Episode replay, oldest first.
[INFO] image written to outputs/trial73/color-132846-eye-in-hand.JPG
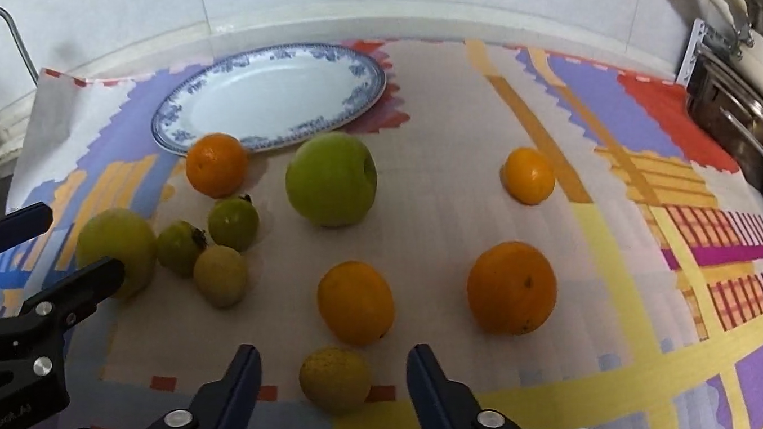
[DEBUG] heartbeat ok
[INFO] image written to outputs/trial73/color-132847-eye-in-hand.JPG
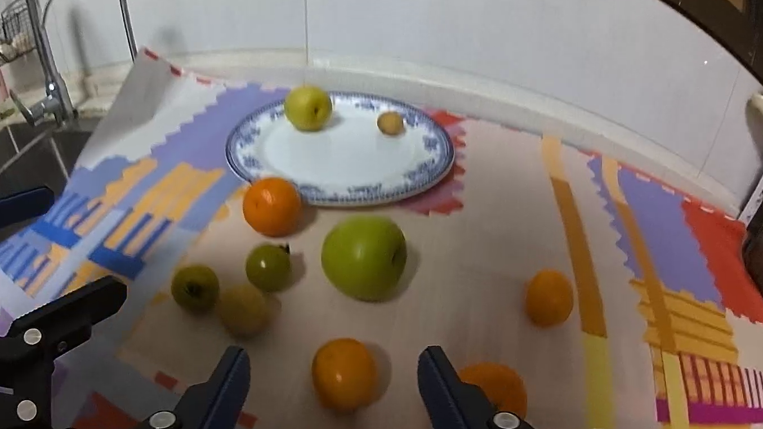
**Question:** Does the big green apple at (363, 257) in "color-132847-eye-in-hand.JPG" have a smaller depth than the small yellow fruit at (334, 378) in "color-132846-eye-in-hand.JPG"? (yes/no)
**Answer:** no

